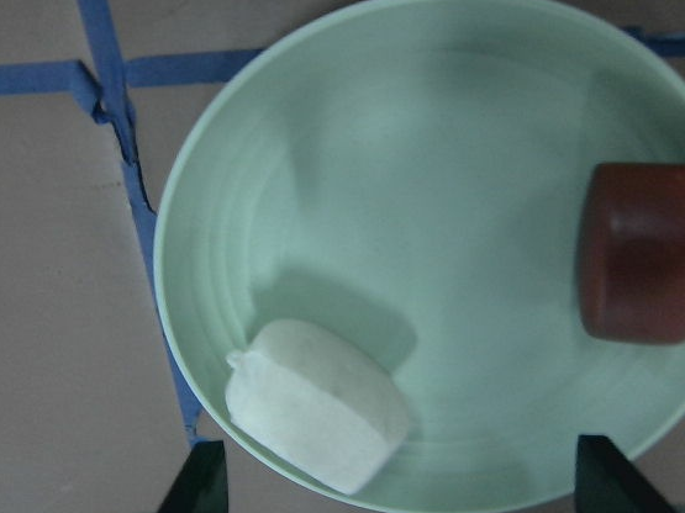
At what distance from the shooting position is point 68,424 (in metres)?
0.260

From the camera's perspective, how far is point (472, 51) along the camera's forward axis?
17.3cm

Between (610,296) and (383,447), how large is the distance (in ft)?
0.292

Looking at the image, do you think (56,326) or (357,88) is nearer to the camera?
(357,88)

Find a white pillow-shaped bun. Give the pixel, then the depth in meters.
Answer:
(317,403), 0.192 meters

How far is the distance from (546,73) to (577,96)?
0.53 inches

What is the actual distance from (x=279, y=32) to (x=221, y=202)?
5.9 cm

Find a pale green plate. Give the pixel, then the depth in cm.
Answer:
(447, 99), 18.5 cm

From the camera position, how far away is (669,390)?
8.31 inches

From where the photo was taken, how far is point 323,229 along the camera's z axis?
0.683 ft

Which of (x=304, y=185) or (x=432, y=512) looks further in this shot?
(x=432, y=512)

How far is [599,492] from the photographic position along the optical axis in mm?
132

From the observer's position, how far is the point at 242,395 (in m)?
0.195

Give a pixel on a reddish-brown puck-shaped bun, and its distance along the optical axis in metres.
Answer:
(647,254), 0.165 metres

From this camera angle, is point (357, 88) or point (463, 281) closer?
point (357, 88)

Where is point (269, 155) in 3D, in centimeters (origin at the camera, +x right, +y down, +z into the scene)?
(-2.4, -3.4, 19.1)

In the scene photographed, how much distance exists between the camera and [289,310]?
0.223 metres

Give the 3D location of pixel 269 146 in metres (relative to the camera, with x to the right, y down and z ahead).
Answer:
(-0.024, -0.036, 0.188)

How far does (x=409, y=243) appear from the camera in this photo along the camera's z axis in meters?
0.210

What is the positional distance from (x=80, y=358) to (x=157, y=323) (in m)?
0.039
